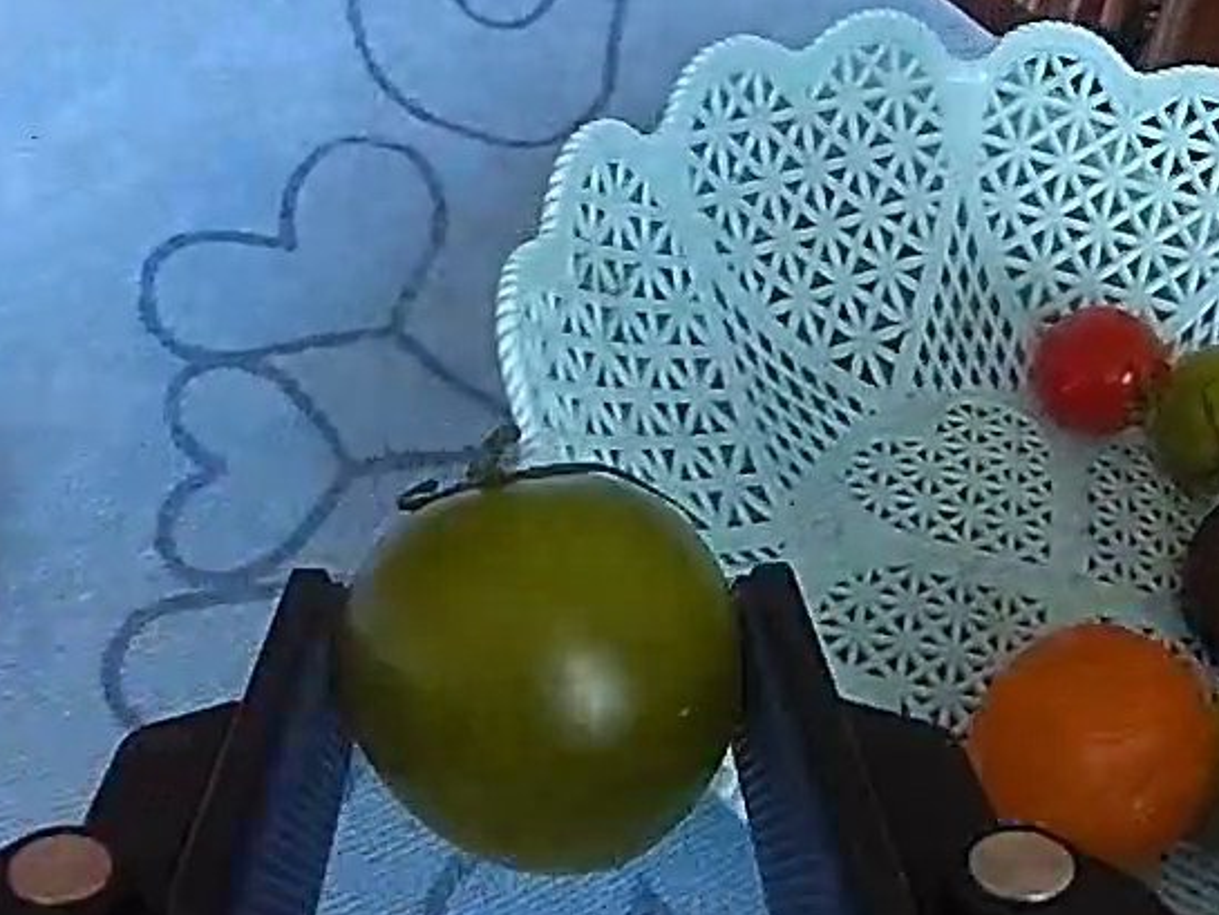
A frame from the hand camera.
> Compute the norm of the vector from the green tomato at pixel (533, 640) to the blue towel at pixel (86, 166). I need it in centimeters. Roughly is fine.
25cm
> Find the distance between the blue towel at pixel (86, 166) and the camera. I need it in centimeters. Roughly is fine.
32cm
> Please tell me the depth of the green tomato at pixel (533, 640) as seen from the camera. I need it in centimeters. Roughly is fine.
10cm
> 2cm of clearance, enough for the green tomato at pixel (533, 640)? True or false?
false
